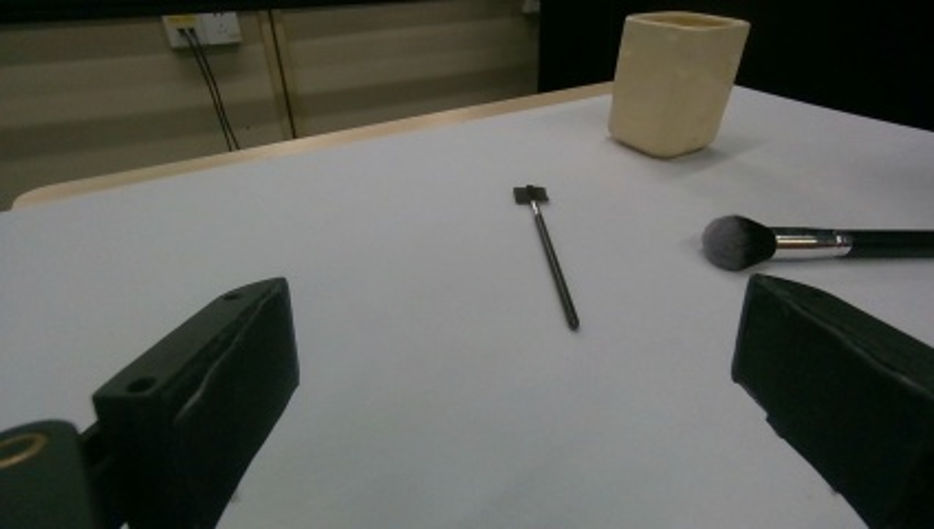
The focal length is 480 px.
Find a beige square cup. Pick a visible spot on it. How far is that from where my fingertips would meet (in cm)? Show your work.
Where the fingertips would meet: at (508, 296), depth ≈ 11.4 cm
Beige square cup: at (681, 47), depth ≈ 37.3 cm
Forward = object depth − fingertip depth = 37.3 − 11.4 = 25.9 cm
Right of the fingertips ≈ 15.8 cm
Down from the fingertips ≈ -17.8 cm
Total distance = √(forward² + right² + down²) = √(25.9² + 15.8² + (-17.8)²) = 35.2 cm
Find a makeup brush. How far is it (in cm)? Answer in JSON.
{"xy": [743, 243], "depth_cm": 28.2}
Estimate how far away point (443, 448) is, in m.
0.194
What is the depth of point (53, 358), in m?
0.232
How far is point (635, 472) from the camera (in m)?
0.186
